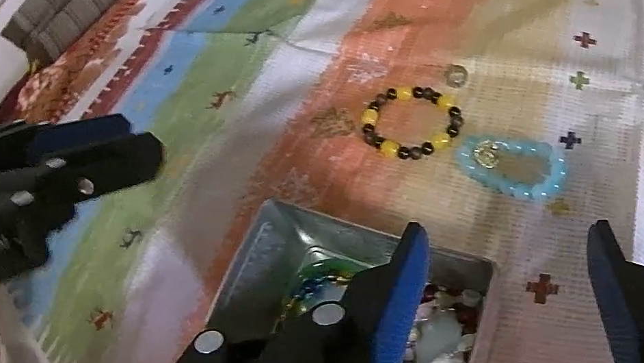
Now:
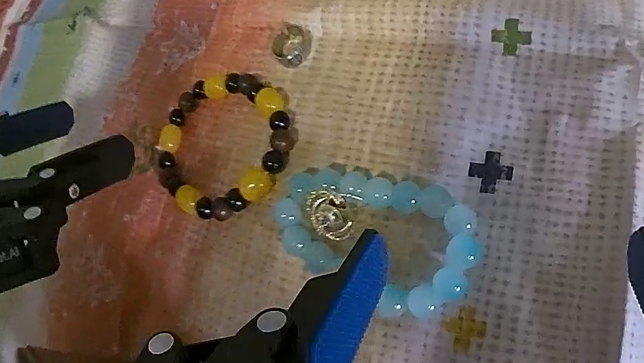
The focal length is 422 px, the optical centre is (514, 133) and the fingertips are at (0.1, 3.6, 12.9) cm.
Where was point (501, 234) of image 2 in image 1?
[576, 167]
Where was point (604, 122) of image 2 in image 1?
[625, 121]
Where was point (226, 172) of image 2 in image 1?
[417, 135]
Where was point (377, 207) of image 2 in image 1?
[513, 153]
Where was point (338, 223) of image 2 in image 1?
[492, 160]
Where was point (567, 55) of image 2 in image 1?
[607, 90]
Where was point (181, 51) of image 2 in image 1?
[367, 71]
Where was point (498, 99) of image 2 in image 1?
[573, 109]
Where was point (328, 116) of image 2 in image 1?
[482, 112]
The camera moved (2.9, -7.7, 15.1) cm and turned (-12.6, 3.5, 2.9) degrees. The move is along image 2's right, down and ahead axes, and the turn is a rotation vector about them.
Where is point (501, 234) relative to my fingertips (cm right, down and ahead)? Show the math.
Match in image 1: (576, 167)
Lens distortion: small
Corrected for the turn = (576, 167) rotated by (12.6, -3.5, -2.9) degrees = (549, 71)
Parallax in y = 71 - 234 = -163 px
Pixels from centre = 71 - 133 = -62 px
Depth = (focal length · move down - pixels from centre · move ahead) / parallax = (422 · (-7.7) - (-62) · 15.1) / (-163) = (-3249.4 - (-936.2)) / (-163) = -2313.2 / (-163) = 14.2 cm
Right of the camera = (x - centre x) · depth / focal length = (501 - 514) · 14.2 / 422 = -0.4 cm
Down from the camera = (y - centre y) · depth / focal length = (234 - 133) · 14.2 / 422 = 3.4 cm
Offset = (right, down, depth) - fingertips = (-0.4, 3.4, 14.2) - (0.1, 3.6, 12.9) = (-0.5, -0.2, 1.3) cm
Between the fingers? maybe
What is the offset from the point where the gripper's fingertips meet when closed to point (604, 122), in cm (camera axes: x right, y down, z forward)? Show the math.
Match in image 1: (625, 121)
Lens distortion: small
Corrected for the turn = (625, 121) rotated by (12.6, -3.5, -2.9) degrees = (598, 22)
Parallax in y = 22 - 122 = -100 px
Pixels from centre = 22 - 133 = -111 px
Depth = (focal length · move down - pixels from centre · move ahead) / parallax = (422 · (-7.7) - (-111) · 15.1) / (-100) = (-3249.4 - (-1676.1)) / (-100) = -1573.3 / (-100) = 15.7 cm
Right of the camera = (x - centre x) · depth / focal length = (604 - 514) · 15.7 / 422 = 3.3 cm
Down from the camera = (y - centre y) · depth / focal length = (122 - 133) · 15.7 / 422 = -0.4 cm
Offset = (right, down, depth) - fingertips = (3.3, -0.4, 15.7) - (0.1, 3.6, 12.9) = (3.2, -4.0, 2.8) cm
Between the fingers? no
